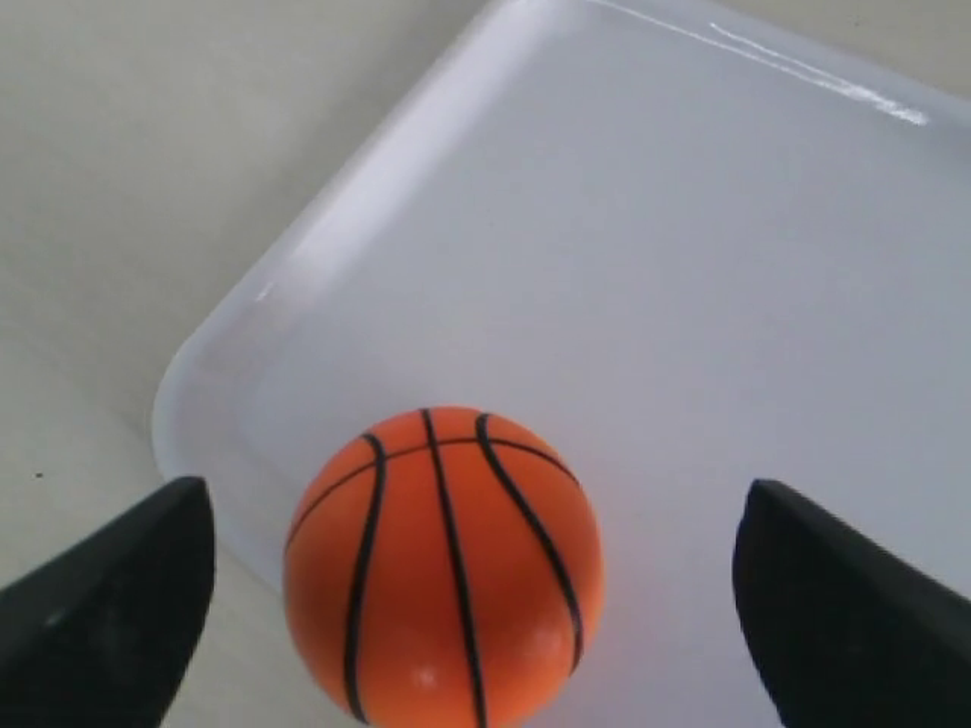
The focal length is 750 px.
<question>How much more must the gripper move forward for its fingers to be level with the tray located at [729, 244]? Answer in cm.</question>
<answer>8.2</answer>
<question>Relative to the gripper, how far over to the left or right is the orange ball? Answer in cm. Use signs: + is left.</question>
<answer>0.6</answer>
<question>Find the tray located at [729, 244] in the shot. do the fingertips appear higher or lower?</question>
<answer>lower</answer>
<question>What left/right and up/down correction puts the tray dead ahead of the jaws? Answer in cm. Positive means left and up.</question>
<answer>-6.3, 2.7</answer>
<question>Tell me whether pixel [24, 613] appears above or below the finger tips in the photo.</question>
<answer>below</answer>
